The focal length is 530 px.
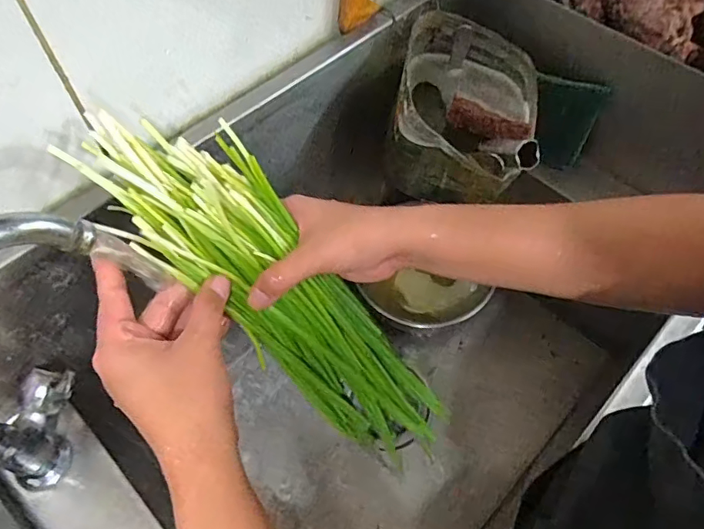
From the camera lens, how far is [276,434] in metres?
0.636

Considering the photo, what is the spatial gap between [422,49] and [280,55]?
162 mm

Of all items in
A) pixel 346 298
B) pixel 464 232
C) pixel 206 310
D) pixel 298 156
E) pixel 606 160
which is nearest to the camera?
pixel 206 310

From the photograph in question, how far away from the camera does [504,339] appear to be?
69.7 centimetres

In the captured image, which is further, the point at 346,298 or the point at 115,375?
the point at 346,298

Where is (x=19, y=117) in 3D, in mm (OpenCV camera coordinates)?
(-210, -93, 336)

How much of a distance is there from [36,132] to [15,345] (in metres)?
0.168

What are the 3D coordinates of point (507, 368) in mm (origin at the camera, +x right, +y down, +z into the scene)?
(200, 134, 680)

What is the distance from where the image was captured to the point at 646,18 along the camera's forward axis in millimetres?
500

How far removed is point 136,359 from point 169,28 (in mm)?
235

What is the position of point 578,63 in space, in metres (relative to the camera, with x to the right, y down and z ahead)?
(0.219, -0.194, 0.512)

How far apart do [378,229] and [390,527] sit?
0.384 meters

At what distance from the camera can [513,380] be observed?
67.2 cm

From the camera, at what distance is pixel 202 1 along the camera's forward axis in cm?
38.2

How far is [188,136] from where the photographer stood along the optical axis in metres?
0.443

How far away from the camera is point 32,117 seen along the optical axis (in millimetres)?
342

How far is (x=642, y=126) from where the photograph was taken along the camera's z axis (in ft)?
1.717

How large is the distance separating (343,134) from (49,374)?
1.337ft

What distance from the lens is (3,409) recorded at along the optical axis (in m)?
0.430

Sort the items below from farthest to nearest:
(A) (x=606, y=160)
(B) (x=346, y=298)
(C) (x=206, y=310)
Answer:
(A) (x=606, y=160) → (B) (x=346, y=298) → (C) (x=206, y=310)

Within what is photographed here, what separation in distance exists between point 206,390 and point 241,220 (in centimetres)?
11.6

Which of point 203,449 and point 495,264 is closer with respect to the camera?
point 203,449

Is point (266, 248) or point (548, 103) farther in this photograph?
point (548, 103)
